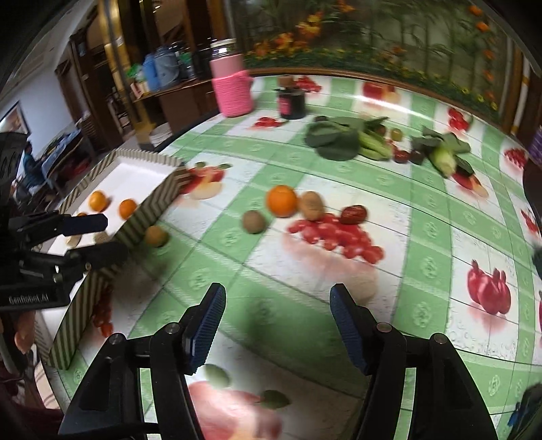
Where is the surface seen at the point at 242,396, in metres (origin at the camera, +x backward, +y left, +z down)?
(-0.113, 0.025, 0.116)

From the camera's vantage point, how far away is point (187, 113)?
123.5 centimetres

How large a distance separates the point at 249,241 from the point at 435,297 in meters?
0.18

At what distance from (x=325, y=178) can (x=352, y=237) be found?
0.295 feet

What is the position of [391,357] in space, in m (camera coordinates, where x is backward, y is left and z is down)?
(-0.055, -0.040, 0.043)

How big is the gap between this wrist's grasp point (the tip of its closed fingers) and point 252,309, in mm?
42

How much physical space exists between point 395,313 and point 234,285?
13.6 centimetres

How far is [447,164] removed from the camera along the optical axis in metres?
0.22

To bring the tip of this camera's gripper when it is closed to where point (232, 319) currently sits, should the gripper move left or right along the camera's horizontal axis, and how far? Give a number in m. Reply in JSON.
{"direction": "left", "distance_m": 0.036}

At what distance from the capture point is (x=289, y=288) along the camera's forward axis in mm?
166

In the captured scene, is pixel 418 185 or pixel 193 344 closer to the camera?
pixel 193 344

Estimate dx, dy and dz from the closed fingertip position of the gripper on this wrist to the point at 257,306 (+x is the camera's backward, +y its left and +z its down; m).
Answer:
(-0.029, 0.016, 0.022)

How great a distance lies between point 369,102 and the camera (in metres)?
0.37

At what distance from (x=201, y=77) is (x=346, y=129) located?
4.475 ft

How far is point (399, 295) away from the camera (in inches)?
5.84

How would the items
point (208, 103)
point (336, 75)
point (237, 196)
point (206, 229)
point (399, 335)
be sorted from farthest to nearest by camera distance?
point (208, 103) > point (336, 75) > point (237, 196) > point (206, 229) > point (399, 335)

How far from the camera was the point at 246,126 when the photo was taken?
0.36 meters

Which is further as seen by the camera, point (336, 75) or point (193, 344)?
point (336, 75)

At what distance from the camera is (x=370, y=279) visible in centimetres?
16.1

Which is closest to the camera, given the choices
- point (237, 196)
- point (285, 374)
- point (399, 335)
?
point (399, 335)

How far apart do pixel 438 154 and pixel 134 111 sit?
2.40 metres

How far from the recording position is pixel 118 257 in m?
0.12

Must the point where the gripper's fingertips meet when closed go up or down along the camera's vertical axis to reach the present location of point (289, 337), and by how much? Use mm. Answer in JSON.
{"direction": "down", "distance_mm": 41}

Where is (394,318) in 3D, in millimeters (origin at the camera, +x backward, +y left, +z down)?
(-138, -94, 69)

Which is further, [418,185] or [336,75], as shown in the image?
[336,75]

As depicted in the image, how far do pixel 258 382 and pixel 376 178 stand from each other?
254 mm

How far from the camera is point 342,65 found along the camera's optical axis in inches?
32.60
